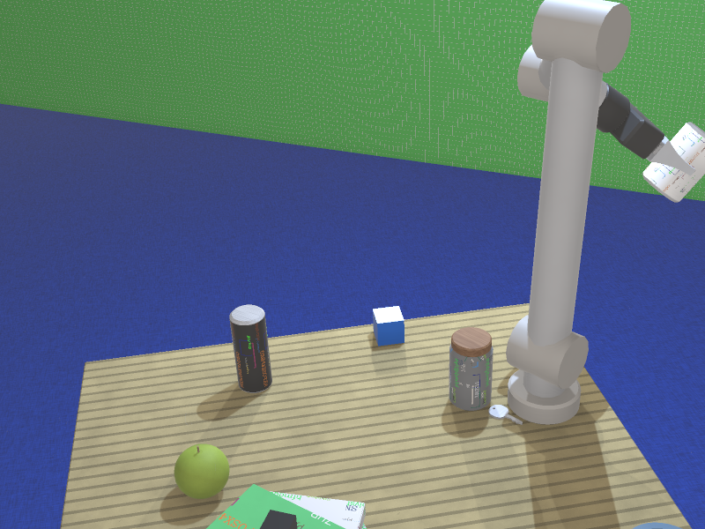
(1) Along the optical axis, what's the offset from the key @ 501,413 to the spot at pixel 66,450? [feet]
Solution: 4.2 ft
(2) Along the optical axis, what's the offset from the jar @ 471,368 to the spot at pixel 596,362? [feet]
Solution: 5.1 ft
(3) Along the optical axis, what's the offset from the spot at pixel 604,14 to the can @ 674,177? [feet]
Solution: 1.3 ft
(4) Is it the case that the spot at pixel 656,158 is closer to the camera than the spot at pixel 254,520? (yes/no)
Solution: no
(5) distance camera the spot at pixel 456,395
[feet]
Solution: 4.3 ft
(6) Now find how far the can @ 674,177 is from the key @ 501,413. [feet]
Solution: 1.5 ft
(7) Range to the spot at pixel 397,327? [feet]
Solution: 4.8 ft
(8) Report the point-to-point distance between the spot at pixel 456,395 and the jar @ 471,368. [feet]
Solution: 0.2 ft
